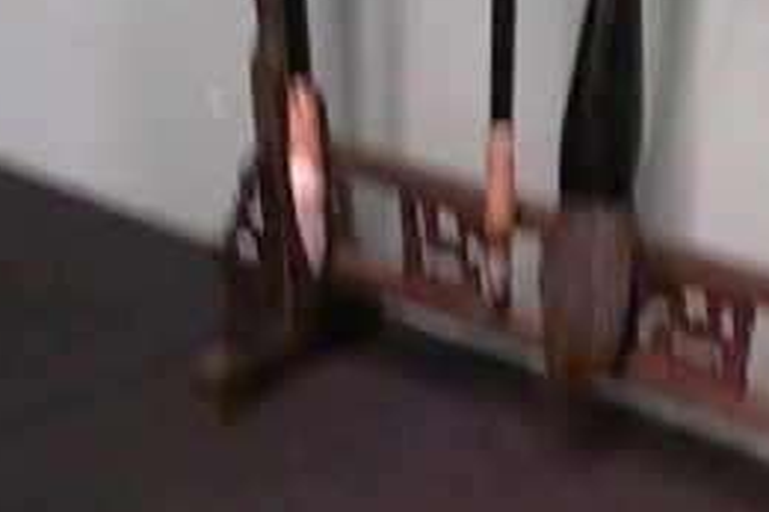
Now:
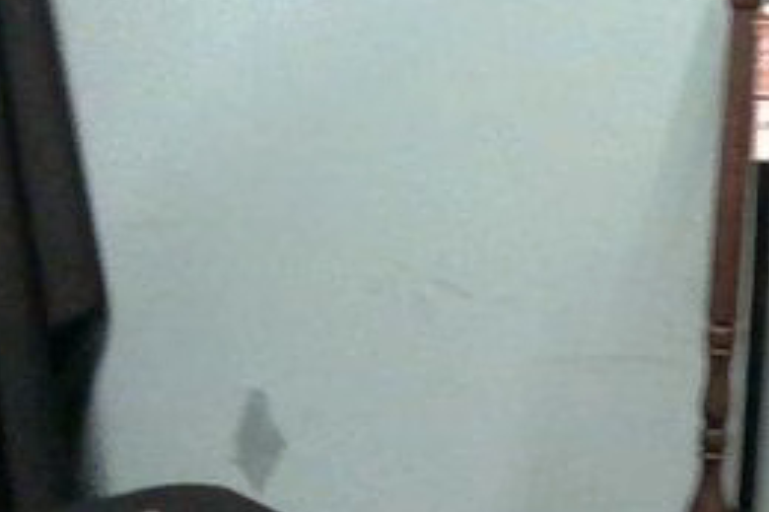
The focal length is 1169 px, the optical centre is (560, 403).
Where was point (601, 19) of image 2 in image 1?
out of view
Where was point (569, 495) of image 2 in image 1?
[168, 64]
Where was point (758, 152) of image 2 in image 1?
out of view
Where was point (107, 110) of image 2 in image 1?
out of view
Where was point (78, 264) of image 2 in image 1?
out of view
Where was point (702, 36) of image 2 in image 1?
out of view
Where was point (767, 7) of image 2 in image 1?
out of view
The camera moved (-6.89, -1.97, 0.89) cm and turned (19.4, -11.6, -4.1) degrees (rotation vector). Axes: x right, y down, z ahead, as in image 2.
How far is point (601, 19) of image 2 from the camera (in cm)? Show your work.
Same point in image 1: out of view, so can't triangulate
Estimated depth ≈ 53.5 cm
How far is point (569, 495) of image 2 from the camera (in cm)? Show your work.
Same point in image 1: (168, 64)
Lens distortion: small
Without the rotation = (168, 64) rotated by (-19.4, 11.6, 4.1) degrees = (439, 459)
Shift in x = 439 - 569 = -130 px
Pixels from centre = 439 - 560 = -121 px
Depth = (focal length · move right - pixels from centre · move ahead) / shift = (1169 · (-6.89) - (-121) · 0.89) / (-130) = (-8054.41 - (-107.69)) / (-130) = -7946.72 / (-130) = 61.1 cm
